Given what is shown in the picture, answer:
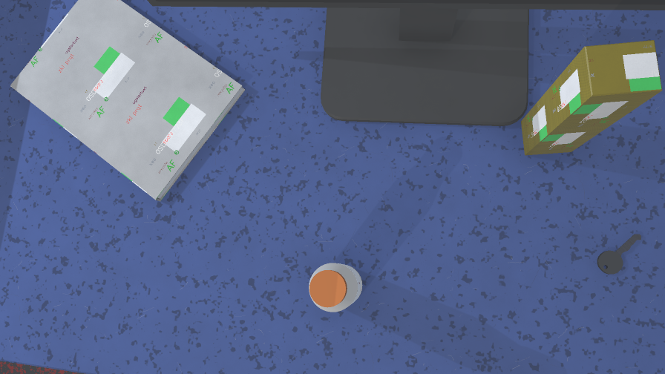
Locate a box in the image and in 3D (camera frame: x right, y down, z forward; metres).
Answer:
(591, 96), at (0.180, -0.063, 0.373)

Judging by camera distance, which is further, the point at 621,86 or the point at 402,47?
the point at 402,47

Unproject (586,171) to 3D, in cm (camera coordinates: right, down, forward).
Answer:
(26.2, -1.6, 55.2)

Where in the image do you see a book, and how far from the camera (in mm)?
(128, 91), 608 mm

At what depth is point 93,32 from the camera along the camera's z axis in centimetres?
62.5

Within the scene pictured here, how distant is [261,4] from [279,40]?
108mm

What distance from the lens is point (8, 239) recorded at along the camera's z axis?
0.61 m

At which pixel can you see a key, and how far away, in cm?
[615,257], 53.2 cm

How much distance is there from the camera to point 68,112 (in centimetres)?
61.2

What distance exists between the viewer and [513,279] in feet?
1.78

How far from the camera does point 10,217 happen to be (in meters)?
0.61

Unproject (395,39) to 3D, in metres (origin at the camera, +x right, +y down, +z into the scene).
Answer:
(0.069, -0.161, 0.587)

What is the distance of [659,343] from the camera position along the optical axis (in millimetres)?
519

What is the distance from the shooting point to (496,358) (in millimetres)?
533

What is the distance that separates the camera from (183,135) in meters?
0.59

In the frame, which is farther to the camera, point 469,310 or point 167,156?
point 167,156

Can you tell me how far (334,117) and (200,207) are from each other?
0.583 feet

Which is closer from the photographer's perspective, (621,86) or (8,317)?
(621,86)

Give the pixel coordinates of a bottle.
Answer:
(335, 286)

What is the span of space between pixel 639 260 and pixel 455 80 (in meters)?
0.26

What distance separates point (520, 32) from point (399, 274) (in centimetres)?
28.9
